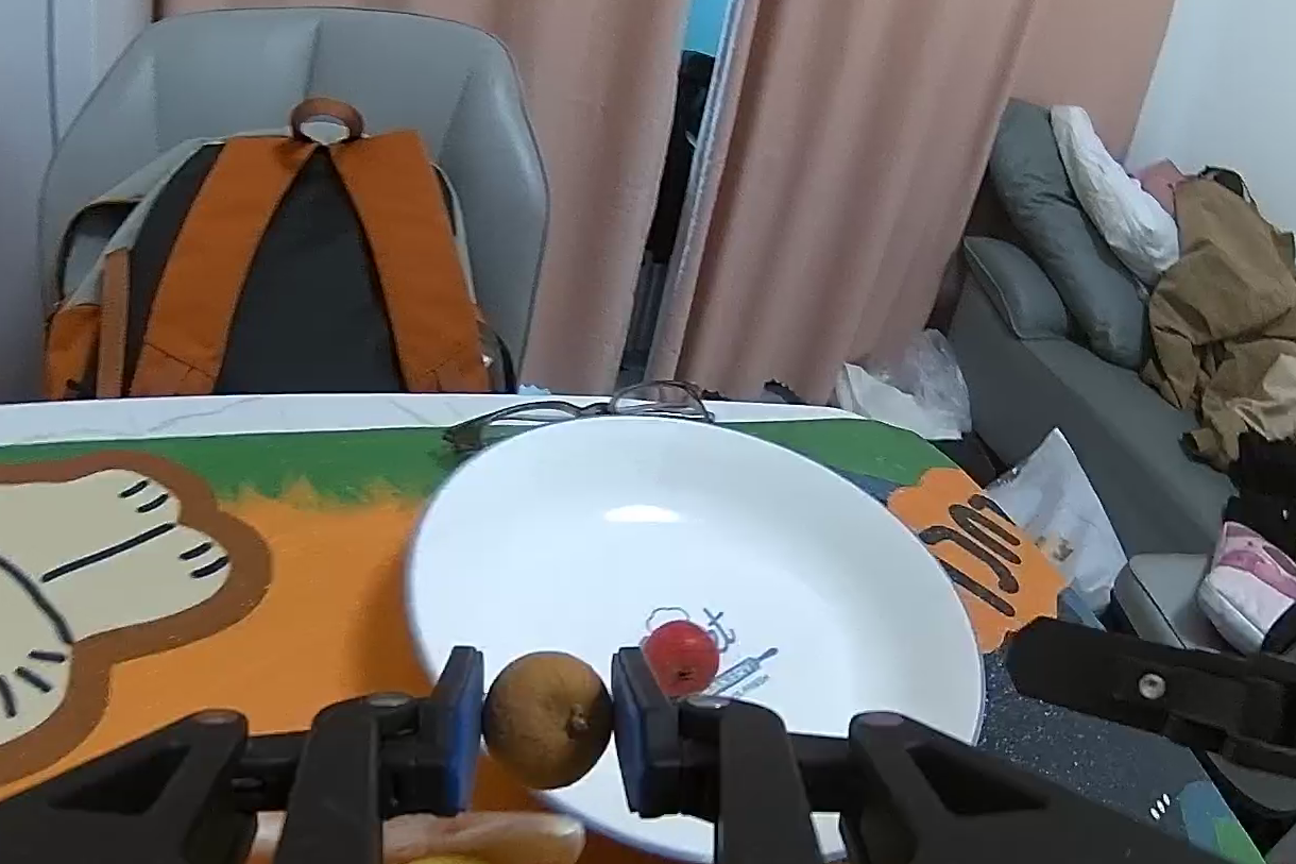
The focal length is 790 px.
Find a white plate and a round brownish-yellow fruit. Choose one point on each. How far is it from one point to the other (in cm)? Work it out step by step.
White plate: pixel (559, 536), depth ≈ 30.7 cm
Round brownish-yellow fruit: pixel (548, 718), depth ≈ 12.6 cm
Gap across the image ≈ 1.8 cm
Depth gap = 30.7 - 12.6 = 18.1 cm
Distance = sqrt(gap across the image^2 + depth gap^2) = sqrt(1.8^2 + 18.1^2) = 18.2 cm
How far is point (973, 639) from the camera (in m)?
0.26
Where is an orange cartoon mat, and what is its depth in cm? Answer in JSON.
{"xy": [28, 599], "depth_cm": 25.4}
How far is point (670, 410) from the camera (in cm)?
39.4
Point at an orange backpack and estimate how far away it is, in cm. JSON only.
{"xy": [283, 270], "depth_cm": 56.5}
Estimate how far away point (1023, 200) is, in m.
1.59
